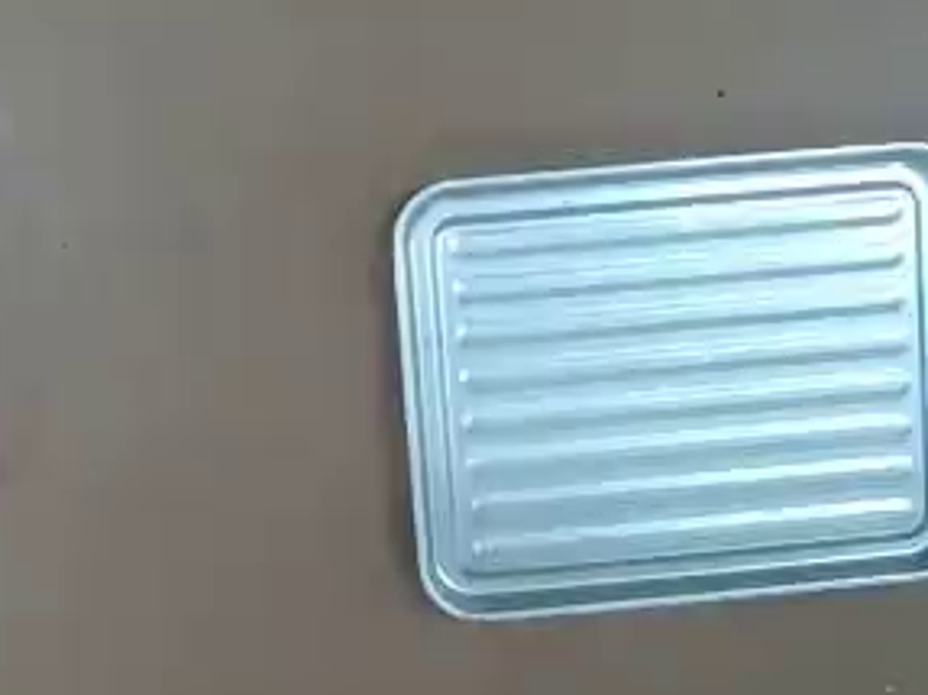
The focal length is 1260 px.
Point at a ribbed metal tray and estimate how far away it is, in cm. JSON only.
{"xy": [693, 373], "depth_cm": 56.8}
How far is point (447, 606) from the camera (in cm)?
56.4
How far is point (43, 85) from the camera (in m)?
0.55
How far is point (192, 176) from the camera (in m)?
0.56
